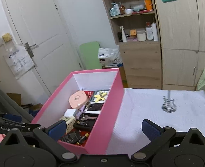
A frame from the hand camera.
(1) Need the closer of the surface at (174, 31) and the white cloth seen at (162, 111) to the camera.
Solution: The white cloth seen at (162, 111) is nearer the lens.
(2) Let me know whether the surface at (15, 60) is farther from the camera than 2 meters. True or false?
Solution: False.
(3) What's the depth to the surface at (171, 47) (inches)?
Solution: The camera is 39.3 inches from the surface at (171, 47).
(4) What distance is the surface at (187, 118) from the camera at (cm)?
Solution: 29.5 centimeters or so.
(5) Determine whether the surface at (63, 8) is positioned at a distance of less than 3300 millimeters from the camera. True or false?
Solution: True.
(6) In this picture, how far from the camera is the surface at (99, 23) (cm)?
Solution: Maybe 157.6 centimeters.
